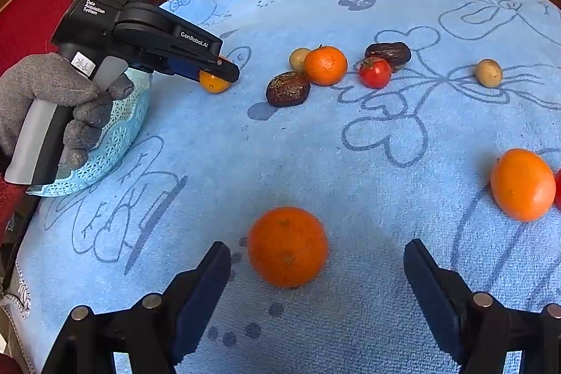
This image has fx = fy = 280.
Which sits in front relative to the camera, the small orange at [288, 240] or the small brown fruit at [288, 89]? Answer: The small orange
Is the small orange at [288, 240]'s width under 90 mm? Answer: Yes
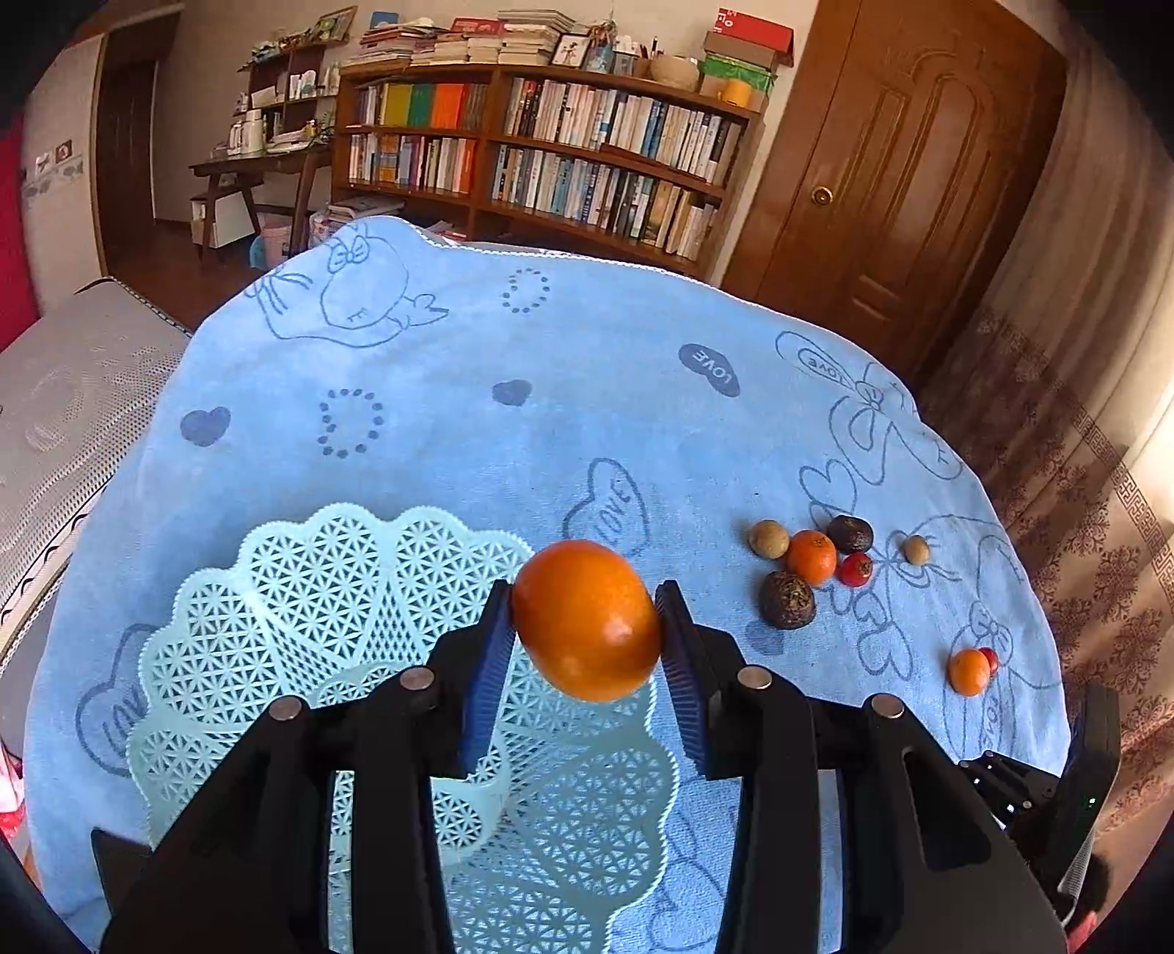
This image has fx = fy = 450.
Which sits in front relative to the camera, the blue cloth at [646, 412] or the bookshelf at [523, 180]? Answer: The blue cloth
